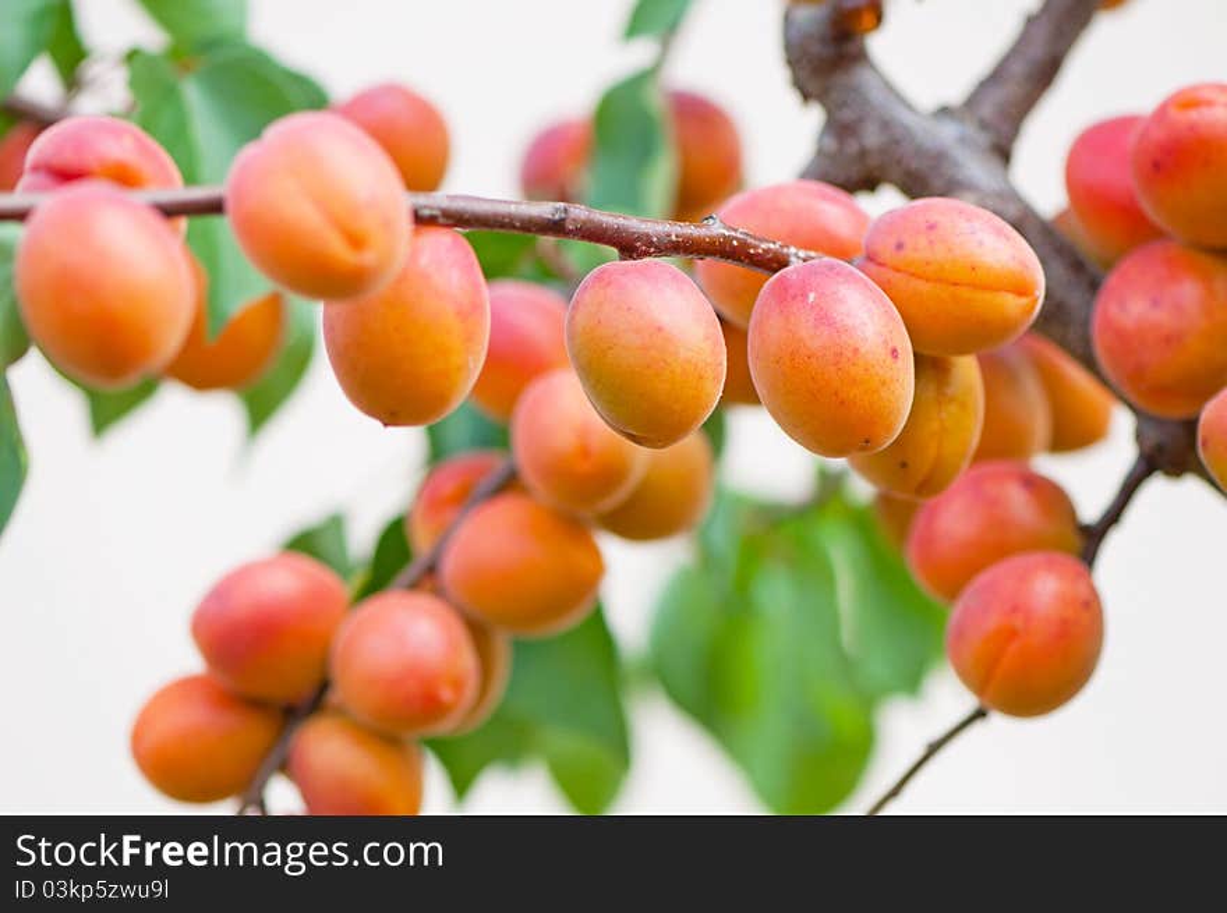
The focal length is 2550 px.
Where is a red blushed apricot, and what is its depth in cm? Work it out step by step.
Pixel: (103, 286)
Opposite edges: (66, 188), (140, 378)
Size in pixels = sqrt((140 - 66)**2 + (378 - 188)**2) = 204 px
Real size ~ 4.2 cm
Distance = focal length * real size / size in pixels = 2550 * 4.2 / 204 = 52.5 cm
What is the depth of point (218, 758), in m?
0.78
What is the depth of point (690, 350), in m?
0.55
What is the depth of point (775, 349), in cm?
56.6
